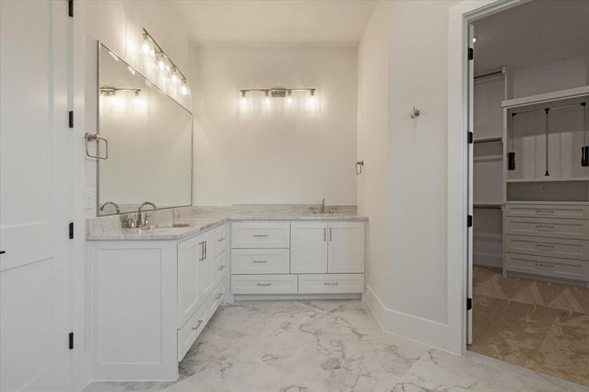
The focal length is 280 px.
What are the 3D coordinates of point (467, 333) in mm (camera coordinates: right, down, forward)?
(1231, 982, 2027)

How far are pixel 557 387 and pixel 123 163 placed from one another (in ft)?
10.2

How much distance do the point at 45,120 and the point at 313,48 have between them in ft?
9.71

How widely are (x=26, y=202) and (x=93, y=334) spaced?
2.80 feet

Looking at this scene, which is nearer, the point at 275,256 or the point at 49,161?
the point at 49,161

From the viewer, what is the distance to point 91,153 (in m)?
1.73

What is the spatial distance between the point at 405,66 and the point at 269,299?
8.33 feet

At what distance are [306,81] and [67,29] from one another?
249cm

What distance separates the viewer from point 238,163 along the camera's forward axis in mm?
3545

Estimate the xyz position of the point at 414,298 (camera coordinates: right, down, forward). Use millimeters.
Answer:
(925, 796, 2197)

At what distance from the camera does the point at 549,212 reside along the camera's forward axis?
11.8 feet

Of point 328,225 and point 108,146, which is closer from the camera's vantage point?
point 108,146

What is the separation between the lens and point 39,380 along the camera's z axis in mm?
1383

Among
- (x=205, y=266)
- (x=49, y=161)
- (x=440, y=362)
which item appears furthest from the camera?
(x=205, y=266)

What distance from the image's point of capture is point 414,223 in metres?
2.20

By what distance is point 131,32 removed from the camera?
218cm

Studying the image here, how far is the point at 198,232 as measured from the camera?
2.06 metres

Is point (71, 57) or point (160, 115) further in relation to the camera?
point (160, 115)

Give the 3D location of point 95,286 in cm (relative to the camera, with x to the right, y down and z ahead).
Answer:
(-117, 53, 167)

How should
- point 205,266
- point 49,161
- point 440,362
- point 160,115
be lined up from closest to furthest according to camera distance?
point 49,161 → point 440,362 → point 205,266 → point 160,115

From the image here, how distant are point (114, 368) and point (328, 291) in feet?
6.32

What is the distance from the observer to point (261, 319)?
255 cm

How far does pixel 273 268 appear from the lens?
299 cm
